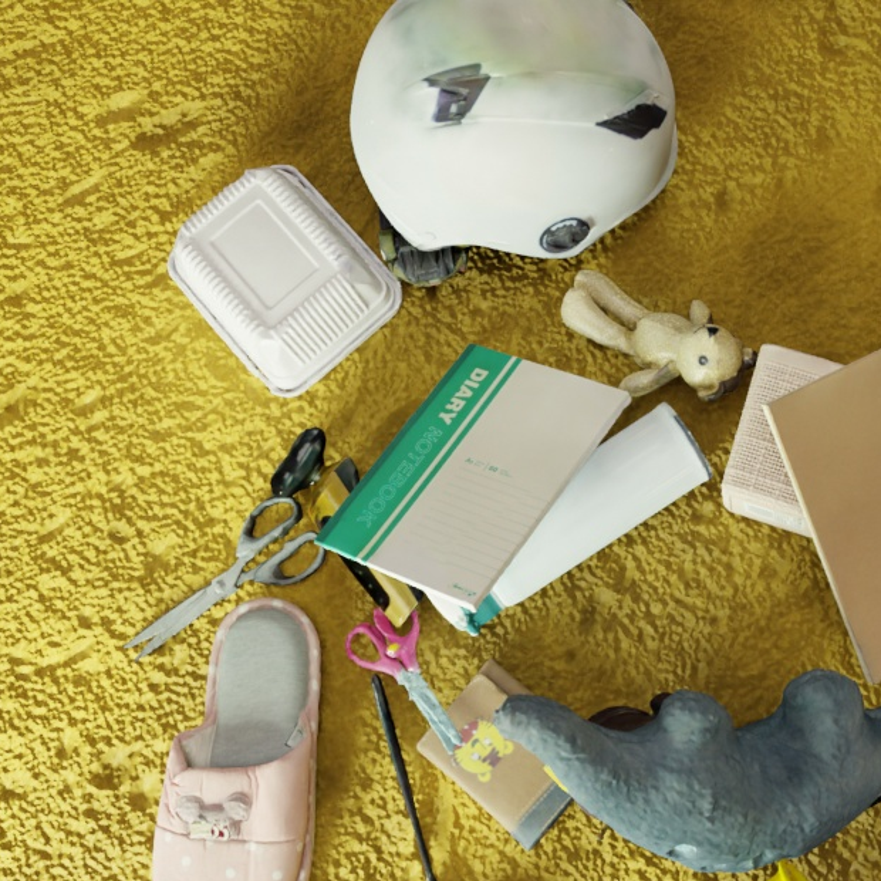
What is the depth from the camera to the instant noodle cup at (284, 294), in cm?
103.7
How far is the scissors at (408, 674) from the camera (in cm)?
95.8
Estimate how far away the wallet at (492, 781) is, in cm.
94.5
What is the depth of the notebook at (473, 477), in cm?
95.1
